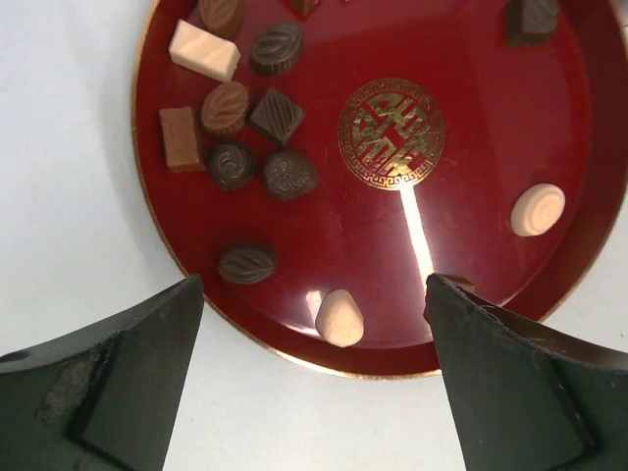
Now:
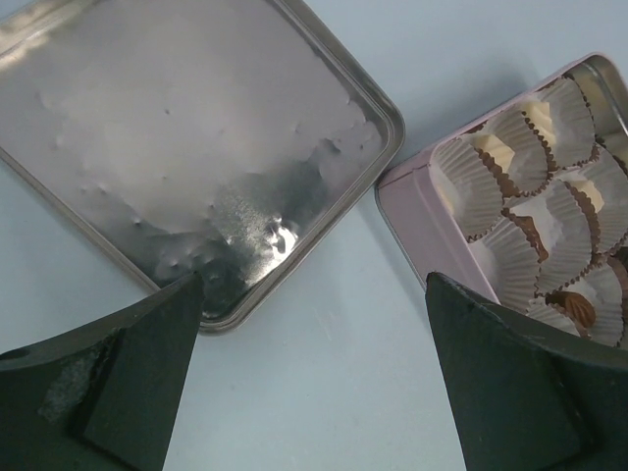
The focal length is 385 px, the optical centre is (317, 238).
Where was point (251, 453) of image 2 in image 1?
out of view
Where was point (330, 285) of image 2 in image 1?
out of view
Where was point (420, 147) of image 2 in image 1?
out of view
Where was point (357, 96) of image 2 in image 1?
out of view
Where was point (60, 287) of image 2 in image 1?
out of view
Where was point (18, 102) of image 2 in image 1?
out of view
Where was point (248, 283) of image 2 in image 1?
out of view
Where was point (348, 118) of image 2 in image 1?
out of view
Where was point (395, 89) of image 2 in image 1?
out of view
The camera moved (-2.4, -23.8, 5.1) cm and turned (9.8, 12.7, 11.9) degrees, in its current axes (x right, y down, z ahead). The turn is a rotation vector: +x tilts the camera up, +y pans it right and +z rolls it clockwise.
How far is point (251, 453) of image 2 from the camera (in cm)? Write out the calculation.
In image 1: out of view, so can't triangulate
Depth by eye ≈ 20.4 cm
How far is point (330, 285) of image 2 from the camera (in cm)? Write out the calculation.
In image 1: out of view, so can't triangulate
Depth by eye ≈ 23.2 cm
